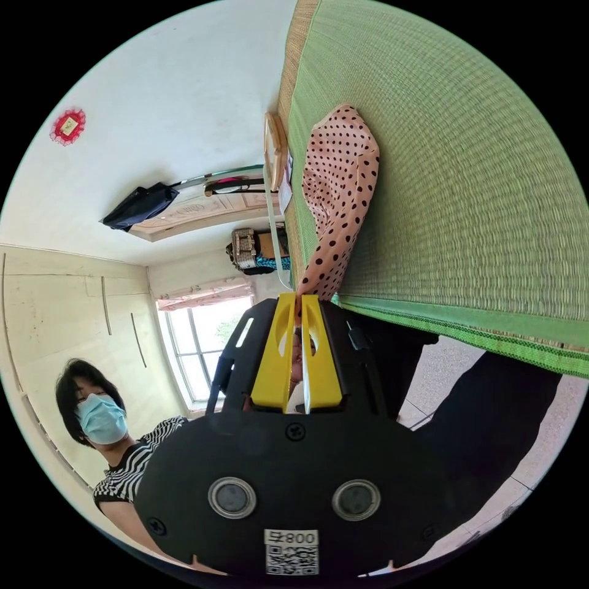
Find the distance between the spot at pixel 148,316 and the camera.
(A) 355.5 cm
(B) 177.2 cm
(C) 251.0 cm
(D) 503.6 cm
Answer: C
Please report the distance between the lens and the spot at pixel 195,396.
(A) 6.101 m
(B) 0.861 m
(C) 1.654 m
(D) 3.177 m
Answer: D
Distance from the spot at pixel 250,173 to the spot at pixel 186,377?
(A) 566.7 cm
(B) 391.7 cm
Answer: B
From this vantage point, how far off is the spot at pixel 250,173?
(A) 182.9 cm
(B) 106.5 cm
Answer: B
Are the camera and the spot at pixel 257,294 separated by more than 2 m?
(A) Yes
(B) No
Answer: A
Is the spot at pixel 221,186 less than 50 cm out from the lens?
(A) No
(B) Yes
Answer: A
